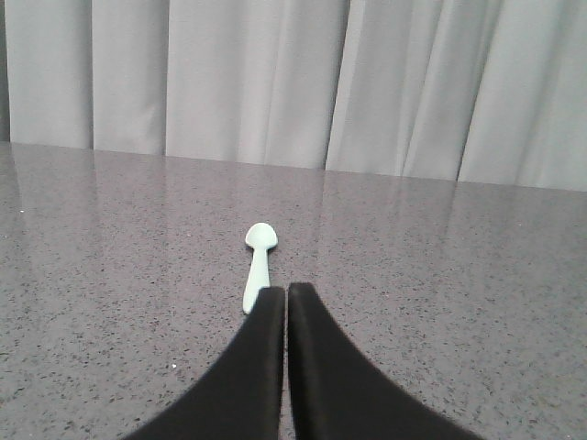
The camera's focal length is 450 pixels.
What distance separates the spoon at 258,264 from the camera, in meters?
0.407
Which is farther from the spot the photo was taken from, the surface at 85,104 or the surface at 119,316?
surface at 85,104
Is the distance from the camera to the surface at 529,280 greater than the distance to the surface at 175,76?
no
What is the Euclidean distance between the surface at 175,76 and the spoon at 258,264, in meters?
0.434
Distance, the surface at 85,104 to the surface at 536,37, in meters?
0.711
